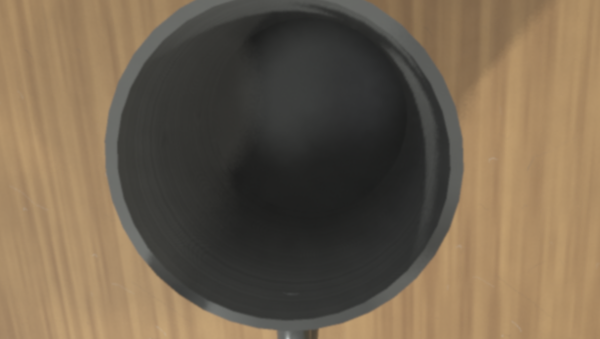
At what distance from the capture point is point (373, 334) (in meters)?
0.229

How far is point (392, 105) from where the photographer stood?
0.201 meters

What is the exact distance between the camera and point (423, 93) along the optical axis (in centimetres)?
13.4

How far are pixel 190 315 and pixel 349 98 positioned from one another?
0.124 metres

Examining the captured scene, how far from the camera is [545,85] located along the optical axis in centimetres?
19.7

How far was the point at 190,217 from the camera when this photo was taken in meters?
0.156

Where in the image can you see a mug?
[284,158]

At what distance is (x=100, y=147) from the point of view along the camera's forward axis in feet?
0.723

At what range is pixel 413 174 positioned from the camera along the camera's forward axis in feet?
0.541

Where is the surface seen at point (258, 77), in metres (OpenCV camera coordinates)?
(-0.017, -0.037, 0.203)

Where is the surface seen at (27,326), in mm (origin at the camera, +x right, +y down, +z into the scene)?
(-130, 75, 245)

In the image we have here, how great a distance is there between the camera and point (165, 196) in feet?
0.485
